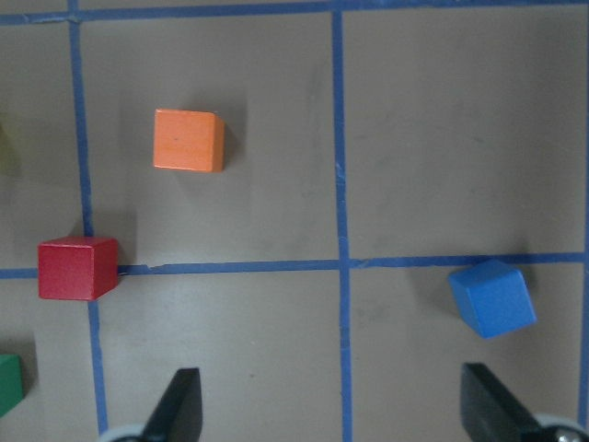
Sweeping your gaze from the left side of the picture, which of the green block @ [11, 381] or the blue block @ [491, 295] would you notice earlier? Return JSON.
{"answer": "the green block"}
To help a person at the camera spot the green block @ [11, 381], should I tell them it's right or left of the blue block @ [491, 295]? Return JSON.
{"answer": "left"}
